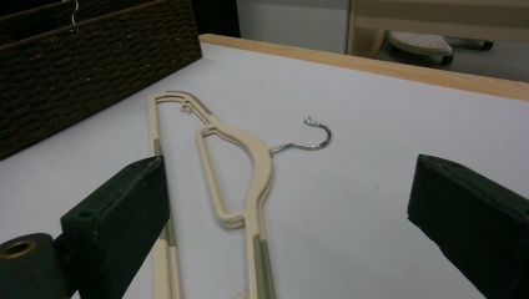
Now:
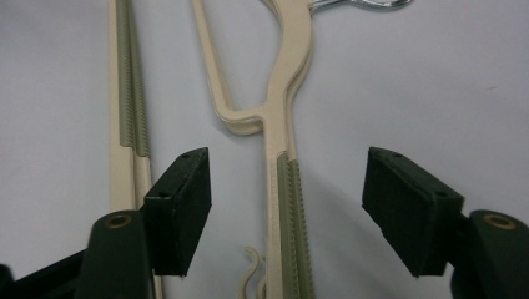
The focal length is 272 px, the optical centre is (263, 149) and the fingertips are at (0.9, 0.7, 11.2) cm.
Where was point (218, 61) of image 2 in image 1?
[217, 185]
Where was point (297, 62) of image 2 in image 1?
[263, 182]
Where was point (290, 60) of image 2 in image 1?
[259, 181]
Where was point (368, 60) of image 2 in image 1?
[307, 178]
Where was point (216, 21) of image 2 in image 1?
[215, 162]
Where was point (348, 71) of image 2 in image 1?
[295, 186]
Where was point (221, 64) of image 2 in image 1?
[218, 187]
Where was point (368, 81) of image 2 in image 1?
[307, 190]
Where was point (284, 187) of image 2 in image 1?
[257, 254]
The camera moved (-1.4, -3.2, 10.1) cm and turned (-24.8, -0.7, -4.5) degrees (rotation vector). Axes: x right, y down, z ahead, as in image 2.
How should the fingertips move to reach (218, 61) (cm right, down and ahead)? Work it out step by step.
Same point in image 1: (217, 185)
Lens distortion: small
Corrected for the turn = (217, 185) rotated by (24.8, 0.7, 4.5) degrees = (221, 61)
Shift in x = 221 - 218 = 3 px, too small to triangulate
Depth by eye ≈ 17.1 cm
Right of the camera = (x - centre x) * depth / focal length = (218 - 263) * 17.1 / 272 = -2.8 cm
Down from the camera = (y - centre y) * depth / focal length = (61 - 149) * 17.1 / 272 = -5.5 cm
Offset = (right, down, depth) - fingertips = (-2.8, -5.5, 17.1) - (0.9, 0.7, 11.2) = (-3.7, -6.2, 5.9) cm
Would closing now pinch that exact spot? no
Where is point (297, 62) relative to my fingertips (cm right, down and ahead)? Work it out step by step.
Same point in image 1: (263, 182)
Lens distortion: small
Corrected for the turn = (263, 182) rotated by (24.8, 0.7, 4.5) degrees = (269, 61)
Shift in x = 269 - 297 = -28 px
Pixels from centre = 269 - 263 = 6 px
Depth = (focal length * move right - pixels from centre * move ahead) / shift = (272 * (-1.4) - 6 * 10.1) / (-28) = (-380.8 - 60.6) / (-28) = -441.4 / (-28) = 15.8 cm
Right of the camera = (x - centre x) * depth / focal length = (297 - 263) * 15.8 / 272 = 2.0 cm
Down from the camera = (y - centre y) * depth / focal length = (62 - 149) * 15.8 / 272 = -5.1 cm
Offset = (right, down, depth) - fingertips = (2.0, -5.1, 15.8) - (0.9, 0.7, 11.2) = (1.1, -5.8, 4.6) cm
Would closing now pinch that exact spot? no
